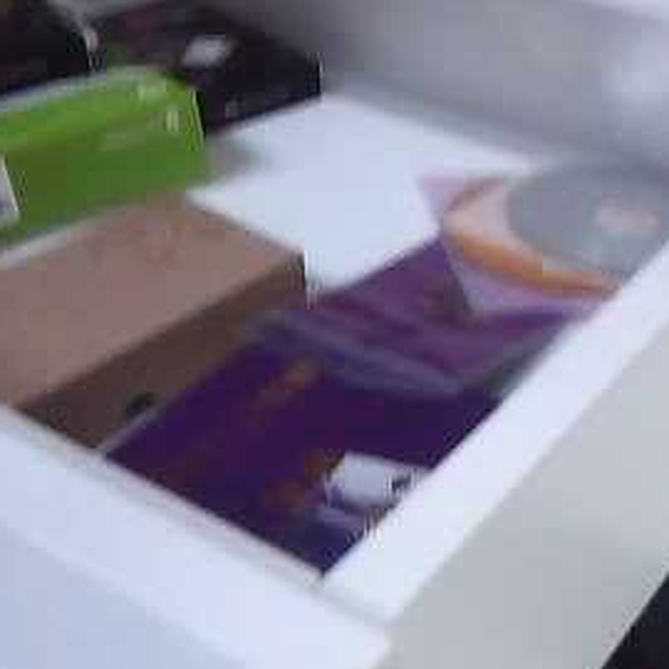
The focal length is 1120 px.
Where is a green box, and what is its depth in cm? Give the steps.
Location: (35, 162)
Edge pixels: (24, 97), (64, 222)
Span in the image = √((64 − 24)² + (222 − 97)²) = 131 px
True span ≈ 5.8 cm
Distance = focal length × true span ÷ span in the image = 1120 × 5.8 ÷ 131 = 49.6 cm
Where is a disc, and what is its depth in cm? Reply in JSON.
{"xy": [598, 216], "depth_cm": 54.1}
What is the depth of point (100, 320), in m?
0.422
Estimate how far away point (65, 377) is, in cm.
39.5
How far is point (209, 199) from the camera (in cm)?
55.3
